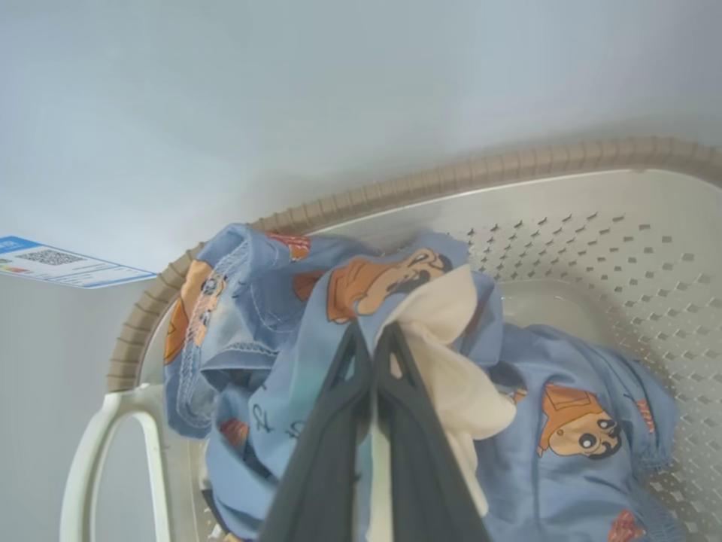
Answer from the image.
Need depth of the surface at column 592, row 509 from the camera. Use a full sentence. From the lens, the surface at column 592, row 509 is about 177mm away.
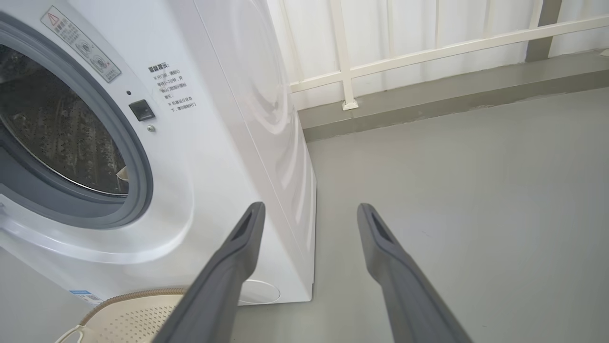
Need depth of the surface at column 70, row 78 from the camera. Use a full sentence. From the lens, the surface at column 70, row 78 is about 238mm away.
